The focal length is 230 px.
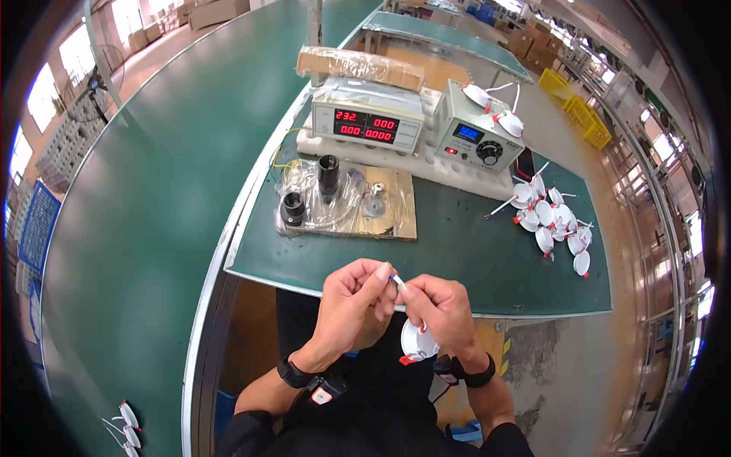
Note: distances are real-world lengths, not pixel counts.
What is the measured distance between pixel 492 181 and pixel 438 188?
0.501ft

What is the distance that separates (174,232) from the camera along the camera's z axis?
140.6cm

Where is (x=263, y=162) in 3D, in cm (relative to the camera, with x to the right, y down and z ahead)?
(-24.0, -15.0, 51.1)

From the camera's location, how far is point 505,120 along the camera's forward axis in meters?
0.41

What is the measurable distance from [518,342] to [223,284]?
156.4cm

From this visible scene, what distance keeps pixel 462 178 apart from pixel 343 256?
0.33 m

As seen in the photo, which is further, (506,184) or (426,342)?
(506,184)

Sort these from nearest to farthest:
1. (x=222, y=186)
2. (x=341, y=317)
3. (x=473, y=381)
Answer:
(x=341, y=317)
(x=473, y=381)
(x=222, y=186)

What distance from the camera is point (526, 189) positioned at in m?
0.50

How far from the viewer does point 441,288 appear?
0.858 ft

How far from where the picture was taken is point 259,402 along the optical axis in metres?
0.26

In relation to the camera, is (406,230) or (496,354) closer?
(406,230)

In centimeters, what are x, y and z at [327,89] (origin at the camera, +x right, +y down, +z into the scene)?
(-7.0, -26.2, 39.2)

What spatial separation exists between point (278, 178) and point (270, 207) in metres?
0.07

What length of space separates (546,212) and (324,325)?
63.6cm

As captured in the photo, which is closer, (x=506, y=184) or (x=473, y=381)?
(x=473, y=381)

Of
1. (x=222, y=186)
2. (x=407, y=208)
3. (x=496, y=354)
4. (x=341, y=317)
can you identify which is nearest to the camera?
(x=341, y=317)

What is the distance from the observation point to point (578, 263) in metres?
0.45

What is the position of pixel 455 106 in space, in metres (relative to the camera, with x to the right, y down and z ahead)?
(0.196, -0.256, 0.428)

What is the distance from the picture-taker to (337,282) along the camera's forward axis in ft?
0.91

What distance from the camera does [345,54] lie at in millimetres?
432

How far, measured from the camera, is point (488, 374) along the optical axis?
260mm

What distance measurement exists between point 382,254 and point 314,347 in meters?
0.23
